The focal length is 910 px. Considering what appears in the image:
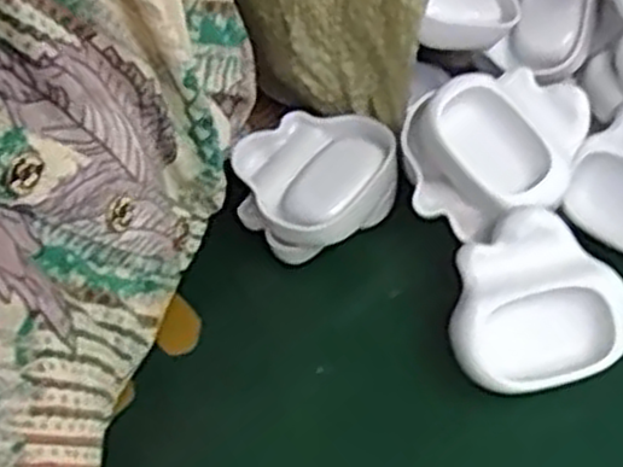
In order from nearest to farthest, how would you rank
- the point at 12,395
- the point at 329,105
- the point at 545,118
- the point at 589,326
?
the point at 12,395
the point at 589,326
the point at 545,118
the point at 329,105

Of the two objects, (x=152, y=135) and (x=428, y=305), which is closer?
(x=152, y=135)

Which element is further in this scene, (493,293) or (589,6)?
(589,6)

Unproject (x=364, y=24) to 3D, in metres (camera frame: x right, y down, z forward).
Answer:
(0.021, -0.082, 0.358)

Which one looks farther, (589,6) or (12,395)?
(589,6)

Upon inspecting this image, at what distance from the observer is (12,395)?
0.802 feet

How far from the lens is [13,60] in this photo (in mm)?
258

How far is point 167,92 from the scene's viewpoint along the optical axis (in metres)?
0.312

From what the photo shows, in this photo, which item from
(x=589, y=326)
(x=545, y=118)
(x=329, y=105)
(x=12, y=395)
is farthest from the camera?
(x=329, y=105)

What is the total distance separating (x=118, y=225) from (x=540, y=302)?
5.72 inches

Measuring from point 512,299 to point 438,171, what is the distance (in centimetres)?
6.6

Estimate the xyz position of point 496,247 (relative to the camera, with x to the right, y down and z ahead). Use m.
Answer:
(0.066, 0.005, 0.322)

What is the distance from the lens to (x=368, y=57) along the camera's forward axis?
369 mm

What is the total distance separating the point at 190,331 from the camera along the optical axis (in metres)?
0.362

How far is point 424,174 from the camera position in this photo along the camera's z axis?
358mm

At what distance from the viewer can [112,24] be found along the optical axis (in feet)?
0.901

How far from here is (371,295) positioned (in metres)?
0.367

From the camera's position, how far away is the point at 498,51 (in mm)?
380

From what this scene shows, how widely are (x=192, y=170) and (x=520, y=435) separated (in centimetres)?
15.0

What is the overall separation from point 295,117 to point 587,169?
123mm

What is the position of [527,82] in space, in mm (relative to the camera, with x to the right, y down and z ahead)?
(85, -60, 356)

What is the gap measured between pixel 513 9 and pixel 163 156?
0.156 metres
